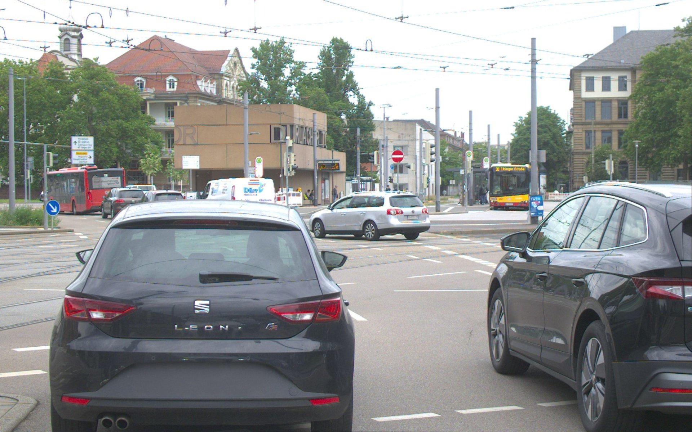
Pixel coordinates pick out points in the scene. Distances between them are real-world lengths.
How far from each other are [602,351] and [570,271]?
0.83m

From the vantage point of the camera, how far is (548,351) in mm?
8923

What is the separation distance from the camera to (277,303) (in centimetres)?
632

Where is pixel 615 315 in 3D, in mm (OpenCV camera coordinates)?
(1620, 619, 7363)

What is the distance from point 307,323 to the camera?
21.1ft

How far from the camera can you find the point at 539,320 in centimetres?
905

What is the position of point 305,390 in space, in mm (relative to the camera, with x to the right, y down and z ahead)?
(-199, 911, 6326)

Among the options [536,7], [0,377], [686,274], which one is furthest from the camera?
[536,7]

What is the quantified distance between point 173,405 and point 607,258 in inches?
127

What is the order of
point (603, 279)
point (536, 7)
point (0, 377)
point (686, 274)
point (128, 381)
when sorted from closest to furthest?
point (128, 381), point (686, 274), point (603, 279), point (0, 377), point (536, 7)

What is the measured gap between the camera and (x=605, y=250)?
846 cm

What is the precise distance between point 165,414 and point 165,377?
18cm

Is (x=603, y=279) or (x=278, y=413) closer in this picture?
(x=278, y=413)

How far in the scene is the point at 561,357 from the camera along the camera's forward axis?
8.64 m

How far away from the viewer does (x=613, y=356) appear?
298 inches

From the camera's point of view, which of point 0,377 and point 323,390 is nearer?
point 323,390

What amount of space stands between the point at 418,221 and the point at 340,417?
100 feet

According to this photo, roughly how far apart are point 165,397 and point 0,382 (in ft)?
12.7

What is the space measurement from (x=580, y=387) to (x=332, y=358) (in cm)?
246

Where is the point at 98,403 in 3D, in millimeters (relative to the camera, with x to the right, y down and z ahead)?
(-1243, 965, 6255)

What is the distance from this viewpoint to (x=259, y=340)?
6.30 metres

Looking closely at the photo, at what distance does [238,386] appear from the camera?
246 inches
